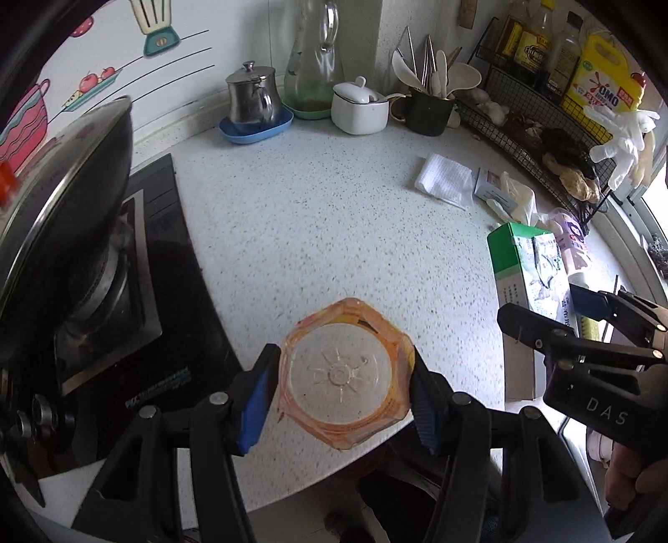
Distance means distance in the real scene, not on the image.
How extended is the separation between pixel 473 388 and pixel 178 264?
12.80 inches

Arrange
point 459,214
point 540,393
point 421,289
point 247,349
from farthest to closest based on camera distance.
point 459,214 > point 421,289 > point 247,349 > point 540,393

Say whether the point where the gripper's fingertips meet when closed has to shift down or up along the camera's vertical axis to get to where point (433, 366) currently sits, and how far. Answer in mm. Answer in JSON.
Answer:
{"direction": "down", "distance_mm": 43}

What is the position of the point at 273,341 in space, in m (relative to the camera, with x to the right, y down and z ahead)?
(-0.055, 0.053, 0.215)

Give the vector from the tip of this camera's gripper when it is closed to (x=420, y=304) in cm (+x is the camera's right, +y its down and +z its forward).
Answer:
(8.2, -1.2, 10.8)

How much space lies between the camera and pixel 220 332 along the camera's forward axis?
0.687 feet

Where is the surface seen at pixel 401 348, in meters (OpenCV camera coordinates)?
(0.027, 0.028, 0.101)

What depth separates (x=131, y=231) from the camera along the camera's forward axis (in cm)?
21.8

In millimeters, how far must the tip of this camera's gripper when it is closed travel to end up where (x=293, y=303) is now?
110

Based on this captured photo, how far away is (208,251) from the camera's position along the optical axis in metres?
0.255

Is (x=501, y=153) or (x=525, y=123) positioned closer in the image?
(x=525, y=123)

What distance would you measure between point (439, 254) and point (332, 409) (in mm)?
225

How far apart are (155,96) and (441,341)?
1.855 feet

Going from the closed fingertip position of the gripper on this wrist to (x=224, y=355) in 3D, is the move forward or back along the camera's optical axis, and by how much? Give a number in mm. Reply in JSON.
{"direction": "forward", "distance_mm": 70}

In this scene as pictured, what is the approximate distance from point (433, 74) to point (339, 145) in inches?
9.14

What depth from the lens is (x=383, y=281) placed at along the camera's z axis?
24.9cm

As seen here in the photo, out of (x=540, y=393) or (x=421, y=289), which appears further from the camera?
(x=421, y=289)

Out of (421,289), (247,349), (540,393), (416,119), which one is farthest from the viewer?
(416,119)

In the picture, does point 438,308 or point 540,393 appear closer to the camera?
point 540,393

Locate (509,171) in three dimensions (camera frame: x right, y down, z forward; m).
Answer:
(0.337, -0.212, 0.379)

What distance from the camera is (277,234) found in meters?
0.269

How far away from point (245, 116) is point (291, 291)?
0.992 feet

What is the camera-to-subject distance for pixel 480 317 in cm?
23.4

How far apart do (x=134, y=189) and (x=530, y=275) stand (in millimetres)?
497

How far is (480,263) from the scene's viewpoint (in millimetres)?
267

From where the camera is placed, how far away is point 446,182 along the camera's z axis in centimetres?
32.0

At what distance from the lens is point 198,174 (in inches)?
12.55
